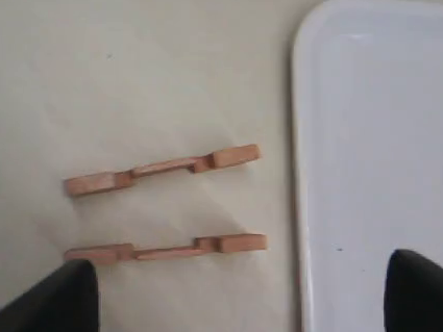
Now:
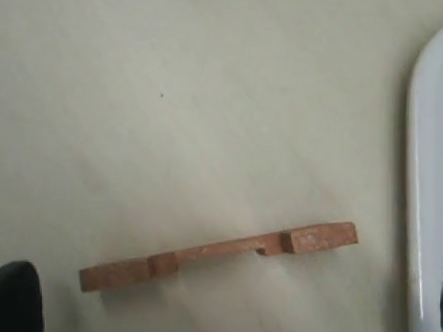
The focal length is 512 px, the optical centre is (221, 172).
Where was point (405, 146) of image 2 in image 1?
[289, 95]
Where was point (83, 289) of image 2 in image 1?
[66, 195]
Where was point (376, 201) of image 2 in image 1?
[270, 134]
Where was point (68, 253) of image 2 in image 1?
[47, 176]
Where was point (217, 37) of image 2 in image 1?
[151, 14]
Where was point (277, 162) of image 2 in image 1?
[200, 108]
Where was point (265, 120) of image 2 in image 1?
[190, 76]
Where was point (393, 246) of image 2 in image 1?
[282, 165]
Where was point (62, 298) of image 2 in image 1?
on the gripper
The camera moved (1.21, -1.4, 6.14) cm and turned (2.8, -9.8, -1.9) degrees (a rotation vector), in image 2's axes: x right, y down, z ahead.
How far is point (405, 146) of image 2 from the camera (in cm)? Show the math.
Match in image 1: (289, 95)
Lens distortion: small
With the camera's turn undone = (289, 95) rotated by (-2.8, 9.8, 1.9) degrees = (383, 122)
Parallax in y = 122 - 146 = -24 px
Pixels from centre = 122 - 172 = -50 px
Depth = (focal length * move down - pixels from centre * move ahead) / parallax = (512 * (-1.4) - (-50) * 6.14) / (-24) = (-716.8 - (-307)) / (-24) = -409.8 / (-24) = 17.1 cm
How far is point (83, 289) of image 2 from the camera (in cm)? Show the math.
Match in image 1: (66, 195)
Lens distortion: small
With the camera's turn undone = (66, 195) rotated by (-2.8, 9.8, 1.9) degrees = (156, 215)
Parallax in y = 215 - 289 = -74 px
Pixels from centre = 215 - 172 = 43 px
Depth = (focal length * move down - pixels from centre * move ahead) / parallax = (512 * (-1.4) - 43 * 6.14) / (-74) = (-716.8 - 264.02) / (-74) = -980.82 / (-74) = 13.3 cm
